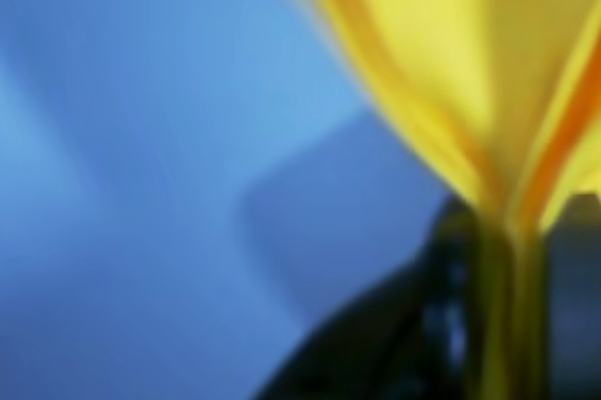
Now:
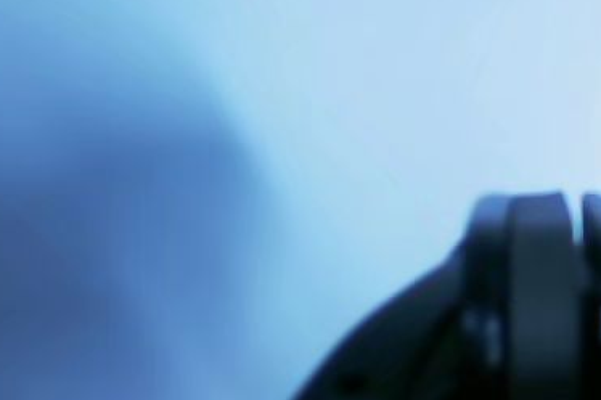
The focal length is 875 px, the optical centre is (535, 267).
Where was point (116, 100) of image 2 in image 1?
[197, 355]
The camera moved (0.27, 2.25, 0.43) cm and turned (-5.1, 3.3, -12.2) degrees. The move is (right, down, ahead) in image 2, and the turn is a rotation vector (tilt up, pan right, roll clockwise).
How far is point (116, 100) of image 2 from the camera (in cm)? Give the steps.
Match in image 1: (197, 355)
Lens distortion: small
Corrected for the turn = (197, 355) rotated by (5.1, -3.3, 12.2) degrees = (136, 198)
Shift in y = 198 - 100 = 98 px
Pixels from centre = 198 - 267 = -69 px
Depth = (focal length * move down - pixels from centre * move ahead) / shift = (875 * 2.25 - (-69) * 0.43) / 98 = (1968.75 - (-29.67)) / 98 = 1998.42 / 98 = 20.4 cm
